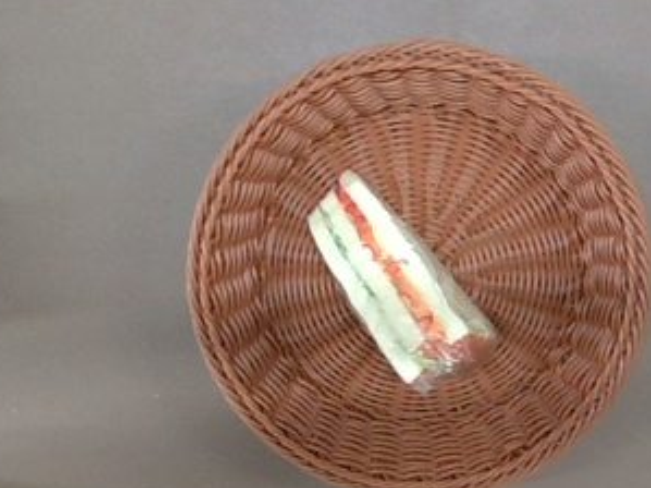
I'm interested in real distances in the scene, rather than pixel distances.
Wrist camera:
The point at [190, 456] and the point at [312, 408] are 10.7 centimeters apart.
Going straight from the point at [567, 127] to the point at [325, 432] covers 25.6 centimeters.
The image puts the point at [445, 449] at a depth of 56.6 centimeters.
The camera sees the point at [190, 456] at a depth of 62.2 centimeters.
The point at [142, 3] appears at a camera distance of 58.6 centimeters.
The point at [325, 432] has a depth from the camera of 57.2 centimeters.
